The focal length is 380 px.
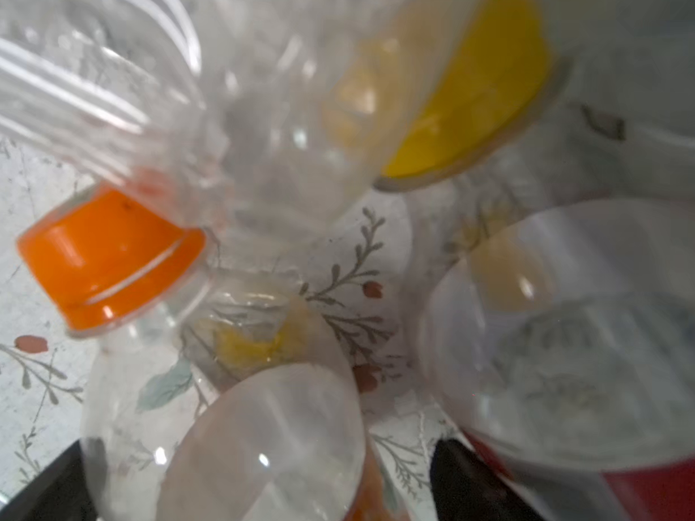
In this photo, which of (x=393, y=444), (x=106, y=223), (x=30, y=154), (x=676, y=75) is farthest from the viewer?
(x=393, y=444)

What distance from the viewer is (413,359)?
13.1 centimetres

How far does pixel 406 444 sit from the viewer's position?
0.487 feet

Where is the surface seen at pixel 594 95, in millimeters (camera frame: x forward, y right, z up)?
(102, 56, 37)

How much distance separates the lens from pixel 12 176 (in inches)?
3.30

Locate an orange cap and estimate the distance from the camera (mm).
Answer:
(111, 253), 58 mm

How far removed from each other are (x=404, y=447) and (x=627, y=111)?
0.380 feet

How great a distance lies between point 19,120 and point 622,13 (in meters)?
0.141

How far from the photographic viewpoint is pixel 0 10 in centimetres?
6.9

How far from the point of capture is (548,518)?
80 mm

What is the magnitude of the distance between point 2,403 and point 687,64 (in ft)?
0.709

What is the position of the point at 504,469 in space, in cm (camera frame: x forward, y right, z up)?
(8.4, 2.9, -3.8)

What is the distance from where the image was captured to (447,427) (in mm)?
147

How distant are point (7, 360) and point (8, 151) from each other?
0.225ft

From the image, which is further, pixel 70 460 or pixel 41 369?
pixel 41 369

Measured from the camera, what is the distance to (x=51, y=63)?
75 mm

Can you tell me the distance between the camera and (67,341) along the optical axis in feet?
0.354

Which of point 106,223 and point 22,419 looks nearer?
point 106,223
